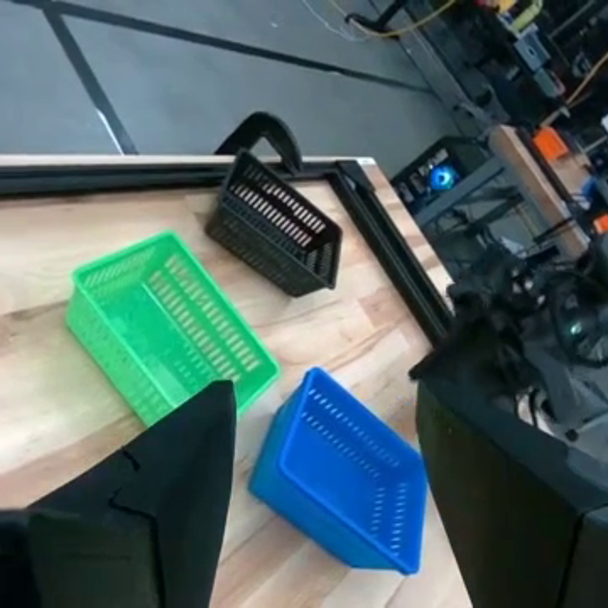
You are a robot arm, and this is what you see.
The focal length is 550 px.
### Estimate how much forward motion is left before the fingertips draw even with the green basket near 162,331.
approx. 34 cm

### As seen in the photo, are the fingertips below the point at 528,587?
no

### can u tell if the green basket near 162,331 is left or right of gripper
left

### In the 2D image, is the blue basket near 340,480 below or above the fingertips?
below

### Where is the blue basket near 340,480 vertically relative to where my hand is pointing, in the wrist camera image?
down: 27 cm

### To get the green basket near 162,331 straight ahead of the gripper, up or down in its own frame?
down

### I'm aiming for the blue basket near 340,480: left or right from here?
right

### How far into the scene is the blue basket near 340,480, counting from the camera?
approx. 51 cm

